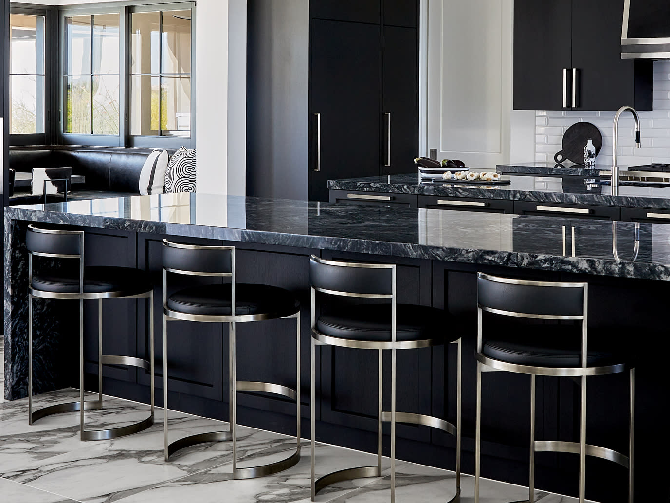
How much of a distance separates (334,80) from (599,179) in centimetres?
239

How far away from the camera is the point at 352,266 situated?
3392 mm

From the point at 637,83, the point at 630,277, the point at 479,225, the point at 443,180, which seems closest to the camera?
the point at 630,277

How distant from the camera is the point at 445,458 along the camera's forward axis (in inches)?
153

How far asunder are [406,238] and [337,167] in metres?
4.46

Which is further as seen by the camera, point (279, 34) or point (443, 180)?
point (279, 34)

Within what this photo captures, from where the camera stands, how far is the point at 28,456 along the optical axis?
4.09 meters

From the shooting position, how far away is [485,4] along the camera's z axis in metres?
8.81

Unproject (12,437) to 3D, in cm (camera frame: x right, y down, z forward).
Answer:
(-126, 73, 434)

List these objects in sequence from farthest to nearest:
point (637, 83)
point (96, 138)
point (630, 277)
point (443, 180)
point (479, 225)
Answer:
point (96, 138) → point (637, 83) → point (443, 180) → point (479, 225) → point (630, 277)

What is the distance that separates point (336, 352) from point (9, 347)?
1.62 metres

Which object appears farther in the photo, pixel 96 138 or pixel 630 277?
pixel 96 138

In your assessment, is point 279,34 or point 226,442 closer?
point 226,442

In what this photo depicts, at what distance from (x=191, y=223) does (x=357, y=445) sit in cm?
105

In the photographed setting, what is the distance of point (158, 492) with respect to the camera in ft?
12.1

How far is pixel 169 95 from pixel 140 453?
711 centimetres

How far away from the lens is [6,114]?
612 cm

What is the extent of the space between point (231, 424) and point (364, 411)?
19.7 inches

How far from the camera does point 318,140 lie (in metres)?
7.92

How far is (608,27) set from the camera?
772cm

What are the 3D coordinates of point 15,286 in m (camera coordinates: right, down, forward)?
(-1.42, 0.15, 4.90)

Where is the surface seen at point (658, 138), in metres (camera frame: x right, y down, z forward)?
(2.46, -0.86, 8.05)

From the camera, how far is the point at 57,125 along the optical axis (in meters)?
11.7
